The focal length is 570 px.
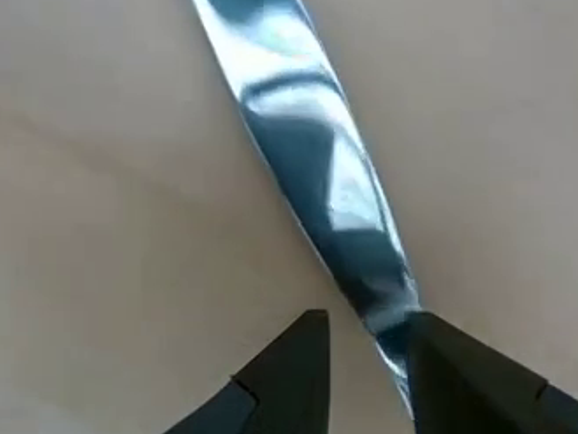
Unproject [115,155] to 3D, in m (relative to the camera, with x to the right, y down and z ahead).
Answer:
(-0.032, -0.011, 0.107)

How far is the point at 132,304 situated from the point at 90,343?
0.037 ft

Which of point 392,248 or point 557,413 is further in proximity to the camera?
point 392,248

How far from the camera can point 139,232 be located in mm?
109

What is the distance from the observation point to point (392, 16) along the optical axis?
0.358 ft

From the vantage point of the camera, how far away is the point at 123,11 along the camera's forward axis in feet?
0.343

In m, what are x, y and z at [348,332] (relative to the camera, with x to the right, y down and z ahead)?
(0.012, 0.023, 0.113)

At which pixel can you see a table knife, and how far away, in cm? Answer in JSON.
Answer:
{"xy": [296, 143], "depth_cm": 10.7}

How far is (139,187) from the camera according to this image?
108mm

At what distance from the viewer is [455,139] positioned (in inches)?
4.41

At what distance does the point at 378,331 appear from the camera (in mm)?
112

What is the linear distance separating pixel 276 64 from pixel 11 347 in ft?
0.241

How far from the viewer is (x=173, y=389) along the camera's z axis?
112mm

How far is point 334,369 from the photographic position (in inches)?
4.48

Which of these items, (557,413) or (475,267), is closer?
(557,413)

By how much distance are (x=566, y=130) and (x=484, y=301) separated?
0.038 m

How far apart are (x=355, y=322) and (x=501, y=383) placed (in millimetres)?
44
